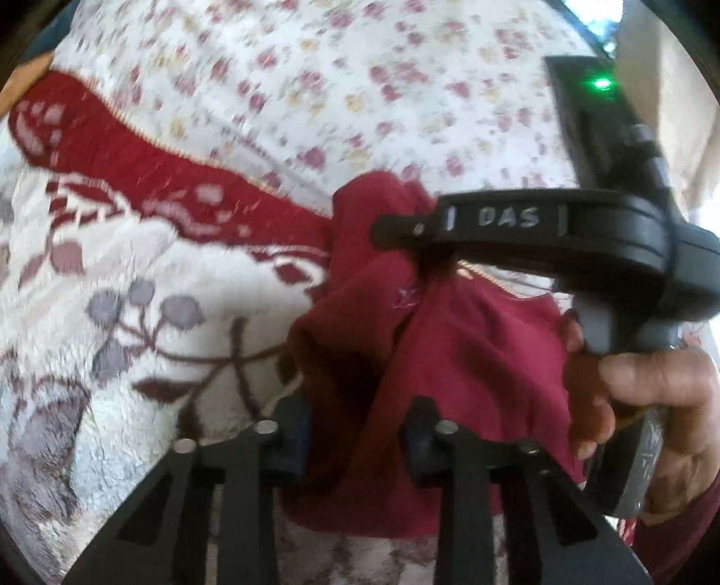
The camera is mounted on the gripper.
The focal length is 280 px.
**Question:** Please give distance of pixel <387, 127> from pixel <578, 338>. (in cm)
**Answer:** 28.0

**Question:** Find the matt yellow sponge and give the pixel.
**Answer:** No matt yellow sponge in this image

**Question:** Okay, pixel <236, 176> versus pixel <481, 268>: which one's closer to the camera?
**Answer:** pixel <236, 176>

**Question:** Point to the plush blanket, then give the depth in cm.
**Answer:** <134, 324>, 11.4 centimetres

